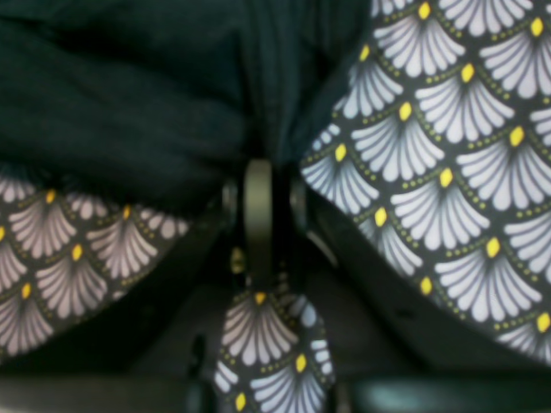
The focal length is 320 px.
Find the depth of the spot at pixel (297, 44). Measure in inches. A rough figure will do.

4 inches.

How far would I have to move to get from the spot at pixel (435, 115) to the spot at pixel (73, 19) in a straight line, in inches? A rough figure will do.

6 inches.

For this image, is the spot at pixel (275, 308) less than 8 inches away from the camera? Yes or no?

Yes.

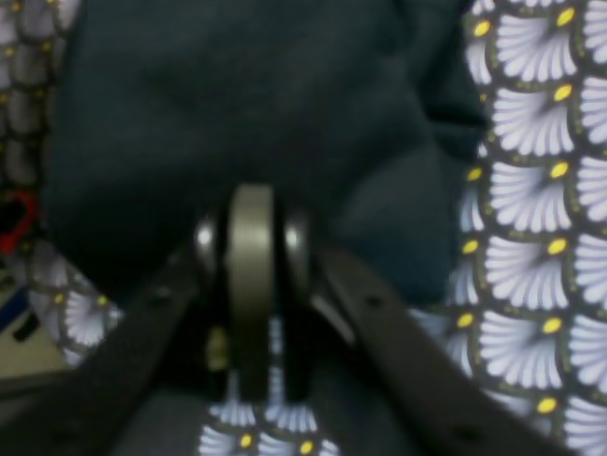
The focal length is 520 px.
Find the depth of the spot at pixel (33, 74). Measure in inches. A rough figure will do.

11 inches.

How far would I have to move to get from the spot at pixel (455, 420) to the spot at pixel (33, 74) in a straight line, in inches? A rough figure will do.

11 inches.

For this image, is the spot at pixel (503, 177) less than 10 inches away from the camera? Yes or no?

Yes.

